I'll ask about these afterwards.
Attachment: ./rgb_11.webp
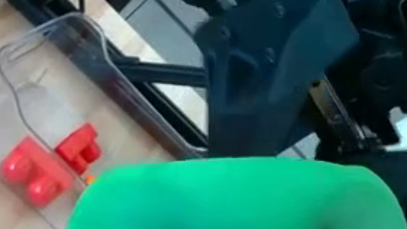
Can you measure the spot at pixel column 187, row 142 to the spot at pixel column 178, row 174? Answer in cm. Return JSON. {"result_cm": 58.9}
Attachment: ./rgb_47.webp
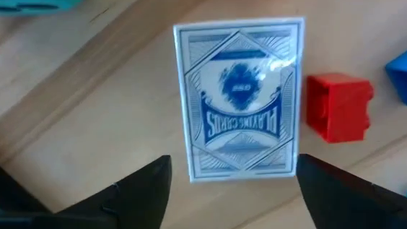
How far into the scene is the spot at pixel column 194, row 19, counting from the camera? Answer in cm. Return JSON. {"result_cm": 13.5}
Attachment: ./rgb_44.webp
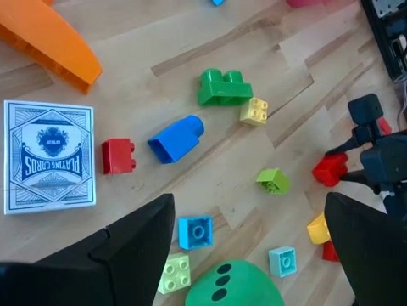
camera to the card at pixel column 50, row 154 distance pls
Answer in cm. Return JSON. {"result_cm": 24.3}
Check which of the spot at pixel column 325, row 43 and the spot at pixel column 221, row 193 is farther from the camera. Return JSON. {"result": "spot at pixel column 325, row 43"}
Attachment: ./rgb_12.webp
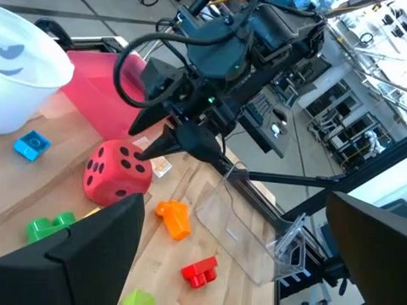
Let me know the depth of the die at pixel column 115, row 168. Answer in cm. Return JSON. {"result_cm": 40.1}
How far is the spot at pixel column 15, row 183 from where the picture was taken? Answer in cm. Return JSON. {"result_cm": 36.8}
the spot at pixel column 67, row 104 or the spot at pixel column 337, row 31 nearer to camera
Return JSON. {"result": "spot at pixel column 67, row 104"}
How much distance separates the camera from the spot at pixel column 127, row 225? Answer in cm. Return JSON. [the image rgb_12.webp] {"result_cm": 9.1}
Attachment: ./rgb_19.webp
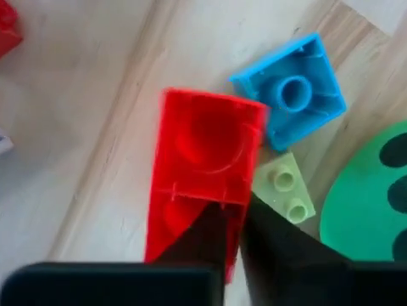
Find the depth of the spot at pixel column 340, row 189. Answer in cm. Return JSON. {"result_cm": 12.4}
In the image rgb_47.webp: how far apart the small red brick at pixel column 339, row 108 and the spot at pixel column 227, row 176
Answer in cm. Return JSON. {"result_cm": 7.2}
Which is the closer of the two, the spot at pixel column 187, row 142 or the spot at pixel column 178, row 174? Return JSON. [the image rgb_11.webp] {"result": "spot at pixel column 178, row 174"}
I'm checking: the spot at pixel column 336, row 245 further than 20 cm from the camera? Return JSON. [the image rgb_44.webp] {"result": false}
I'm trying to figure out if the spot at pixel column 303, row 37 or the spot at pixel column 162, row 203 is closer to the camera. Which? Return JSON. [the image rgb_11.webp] {"result": "spot at pixel column 162, row 203"}
